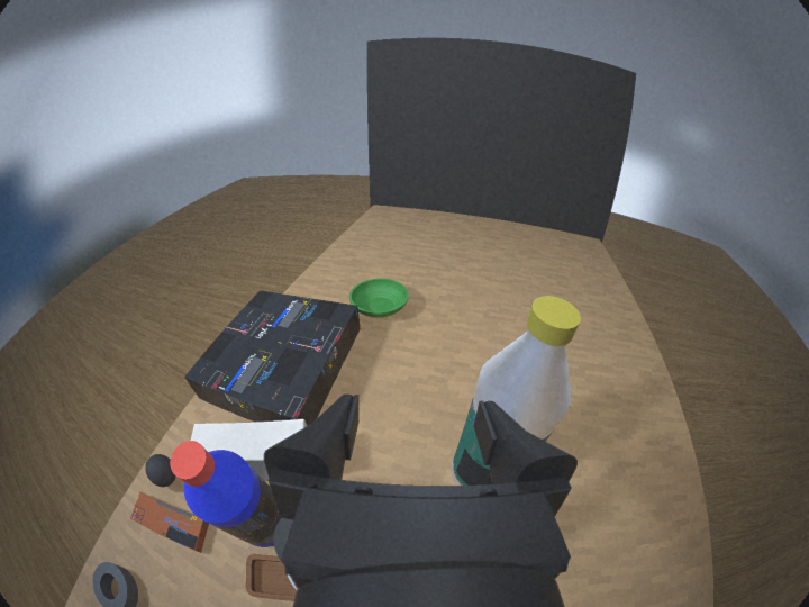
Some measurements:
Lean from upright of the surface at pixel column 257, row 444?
About 90 degrees.
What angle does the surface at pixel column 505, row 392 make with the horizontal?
About 63 degrees.
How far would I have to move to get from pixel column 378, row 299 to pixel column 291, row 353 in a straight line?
About 205 mm.
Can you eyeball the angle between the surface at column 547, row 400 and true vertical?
About 26 degrees.
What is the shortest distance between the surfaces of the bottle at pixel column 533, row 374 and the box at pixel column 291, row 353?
About 165 mm.
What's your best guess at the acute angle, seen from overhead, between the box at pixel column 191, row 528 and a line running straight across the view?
About 2 degrees.
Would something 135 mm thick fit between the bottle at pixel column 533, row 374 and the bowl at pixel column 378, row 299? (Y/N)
Y.
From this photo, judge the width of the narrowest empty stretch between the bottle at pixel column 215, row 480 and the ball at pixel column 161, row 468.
About 85 mm.
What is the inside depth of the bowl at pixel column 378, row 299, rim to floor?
About 24 mm.
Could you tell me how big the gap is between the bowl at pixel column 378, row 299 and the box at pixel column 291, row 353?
About 14 mm.
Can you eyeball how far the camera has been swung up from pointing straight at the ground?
About 53 degrees.
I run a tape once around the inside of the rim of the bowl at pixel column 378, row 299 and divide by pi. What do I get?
About 89 mm.
